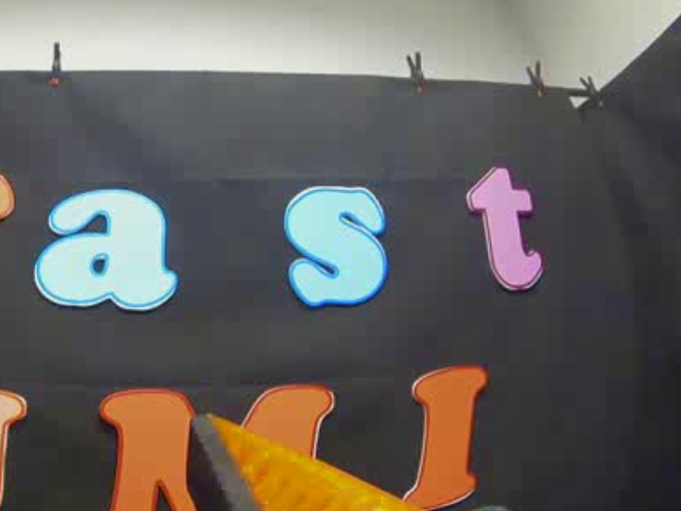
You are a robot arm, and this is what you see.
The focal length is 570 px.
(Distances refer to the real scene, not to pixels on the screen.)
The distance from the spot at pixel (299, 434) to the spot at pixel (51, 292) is 44.3 cm.
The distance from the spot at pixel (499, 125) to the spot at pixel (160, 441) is 95.5 cm.
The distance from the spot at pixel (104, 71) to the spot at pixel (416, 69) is 68.3 cm.
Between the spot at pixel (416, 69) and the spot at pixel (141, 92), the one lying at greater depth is the spot at pixel (416, 69).
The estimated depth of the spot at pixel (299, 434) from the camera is 81.0 cm.
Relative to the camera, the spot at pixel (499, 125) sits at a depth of 118.9 cm.
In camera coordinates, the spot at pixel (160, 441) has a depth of 73.0 cm.
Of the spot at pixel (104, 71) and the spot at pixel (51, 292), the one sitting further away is the spot at pixel (104, 71).
